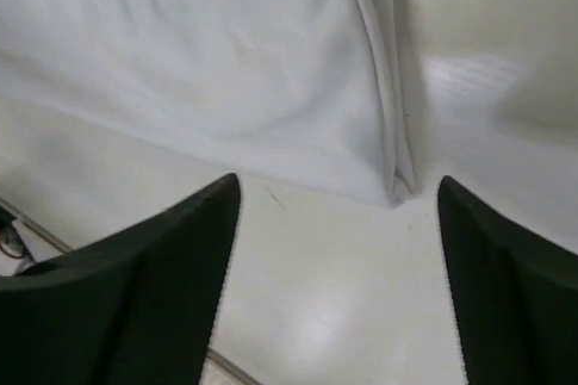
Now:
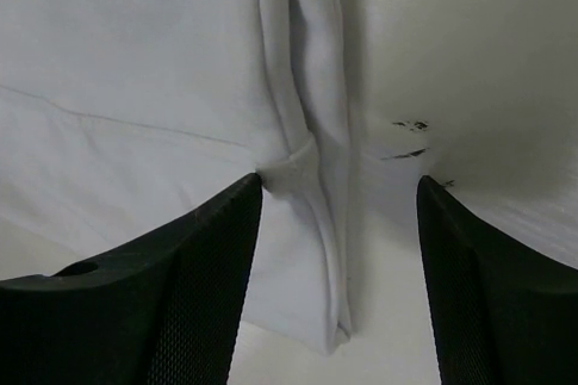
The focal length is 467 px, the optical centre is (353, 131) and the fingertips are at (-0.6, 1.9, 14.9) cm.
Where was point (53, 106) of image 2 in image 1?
out of view
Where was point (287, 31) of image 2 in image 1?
out of view
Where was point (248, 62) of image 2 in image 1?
out of view
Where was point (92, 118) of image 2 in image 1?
out of view
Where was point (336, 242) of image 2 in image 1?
[384, 43]
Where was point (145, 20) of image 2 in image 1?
out of view
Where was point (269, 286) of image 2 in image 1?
[317, 125]
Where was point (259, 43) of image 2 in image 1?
out of view
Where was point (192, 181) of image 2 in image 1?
[244, 22]
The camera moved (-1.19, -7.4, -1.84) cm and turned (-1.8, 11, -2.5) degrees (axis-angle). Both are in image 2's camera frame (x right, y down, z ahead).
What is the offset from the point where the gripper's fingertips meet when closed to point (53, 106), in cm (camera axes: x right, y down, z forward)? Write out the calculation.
Match in image 1: out of view, so can't triangulate
Estimated depth: about 20.5 cm
Right of the camera = (x - centre x) * depth / focal length = (53 - 353) * 20.5 / 467 = -13.2 cm
Down from the camera = (y - centre y) * depth / focal length = (106 - 131) * 20.5 / 467 = -1.1 cm
Offset = (right, down, depth) - fingertips = (-13.2, -1.1, 20.5) - (-0.6, 1.9, 14.9) = (-12.6, -3.0, 5.6) cm
Between the fingers? no
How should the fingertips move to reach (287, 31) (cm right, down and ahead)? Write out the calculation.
Match in image 1: out of view, so can't triangulate
Estimated depth: about 13.5 cm
Right of the camera = (x - centre x) * depth / focal length = (287 - 353) * 13.5 / 467 = -1.9 cm
Down from the camera = (y - centre y) * depth / focal length = (31 - 131) * 13.5 / 467 = -2.9 cm
Offset = (right, down, depth) - fingertips = (-1.9, -2.9, 13.5) - (-0.6, 1.9, 14.9) = (-1.3, -4.8, -1.4) cm
Between the fingers? no
